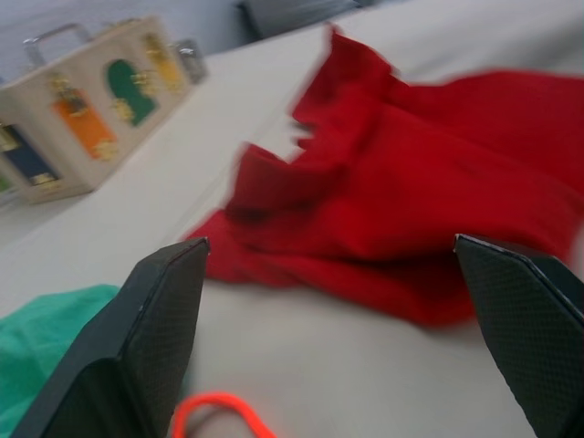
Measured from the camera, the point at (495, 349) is 8.3 centimetres away.
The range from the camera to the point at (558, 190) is 15.5 centimetres.
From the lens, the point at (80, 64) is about 38.6 centimetres away.
